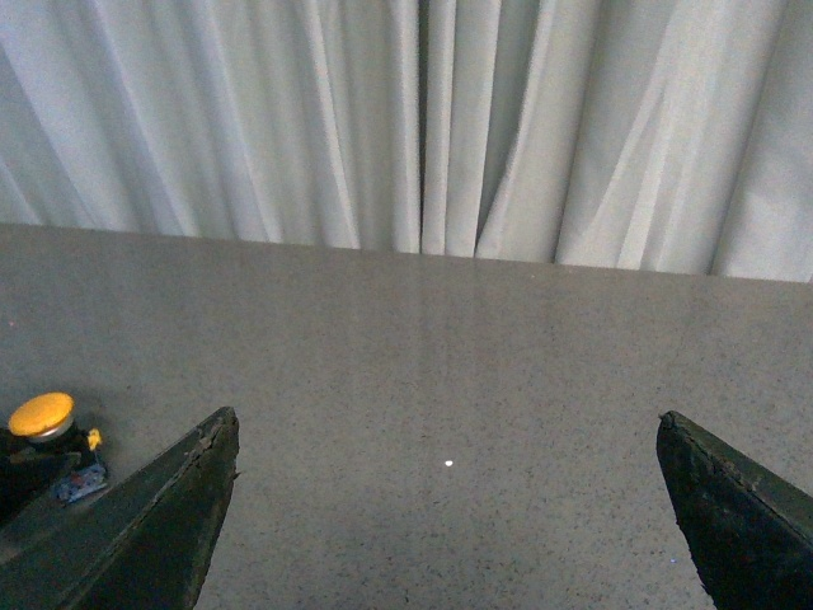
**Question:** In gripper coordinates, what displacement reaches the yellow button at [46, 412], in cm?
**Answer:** Shift 25.3 centimeters to the left, 16.0 centimeters down and 18.3 centimeters forward.

